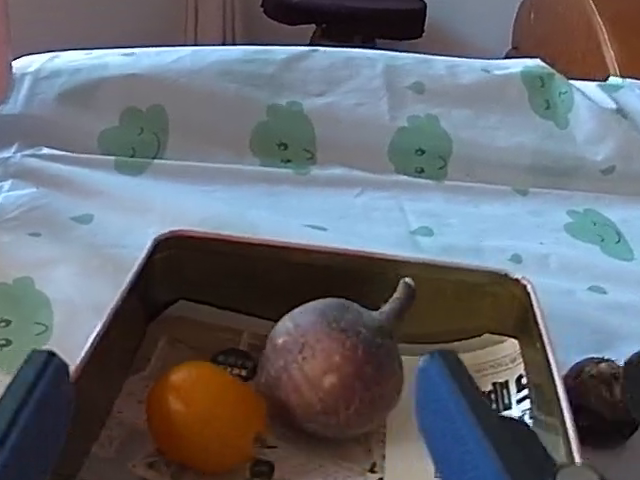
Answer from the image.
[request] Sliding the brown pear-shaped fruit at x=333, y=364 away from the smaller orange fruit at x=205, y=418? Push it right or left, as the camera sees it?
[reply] Right.
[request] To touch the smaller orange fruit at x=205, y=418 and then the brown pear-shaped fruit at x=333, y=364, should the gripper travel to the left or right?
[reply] Right.
